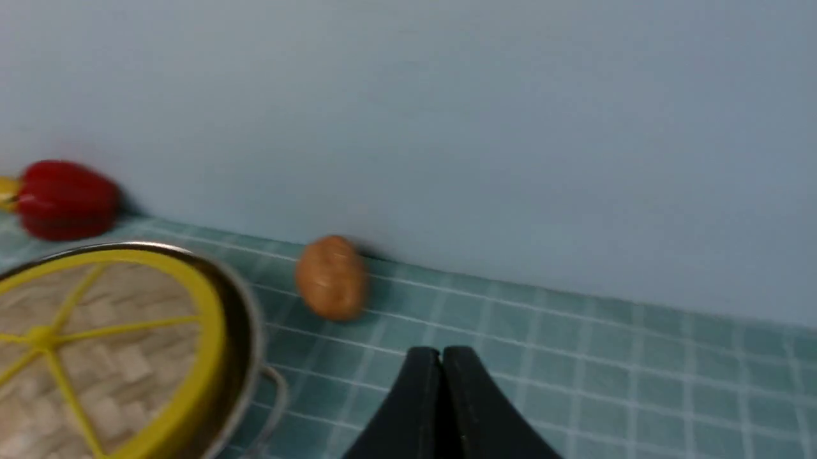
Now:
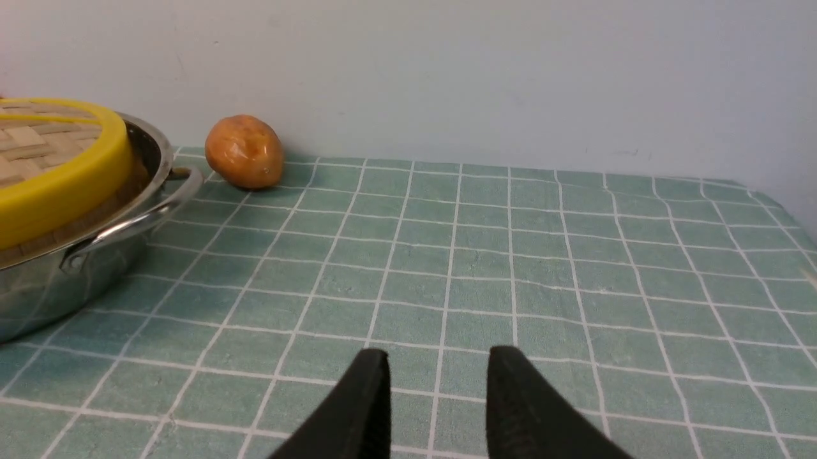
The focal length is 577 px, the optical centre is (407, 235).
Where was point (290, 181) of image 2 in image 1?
[368, 300]
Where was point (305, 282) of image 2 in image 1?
out of view
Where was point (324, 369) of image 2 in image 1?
out of view
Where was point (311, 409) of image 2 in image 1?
out of view
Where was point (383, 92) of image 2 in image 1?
[466, 222]
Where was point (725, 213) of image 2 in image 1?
[799, 383]
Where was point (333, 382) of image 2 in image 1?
out of view
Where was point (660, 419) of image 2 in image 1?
out of view
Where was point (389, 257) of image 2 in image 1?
hidden
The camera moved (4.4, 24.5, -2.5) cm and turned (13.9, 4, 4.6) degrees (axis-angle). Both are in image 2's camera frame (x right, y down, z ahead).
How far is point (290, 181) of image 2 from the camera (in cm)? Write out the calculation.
Same point in image 1: (368, 300)
Lens distortion: small
Without the rotation = (368, 300) rotated by (-13.9, -4, -4.6) degrees = (335, 455)
Shift in y = 455 - 181 = 274 px
Pixels from centre = 455 - 235 = 220 px
Depth = (focal length * move down - pixels from centre * move ahead) / shift = (577 * 24.5 - 220 * (-2.5)) / 274 = (14136.5 - (-550)) / 274 = 14686.5 / 274 = 53.6 cm
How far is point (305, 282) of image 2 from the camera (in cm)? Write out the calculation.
Same point in image 1: out of view, so can't triangulate
Depth: about 40.9 cm
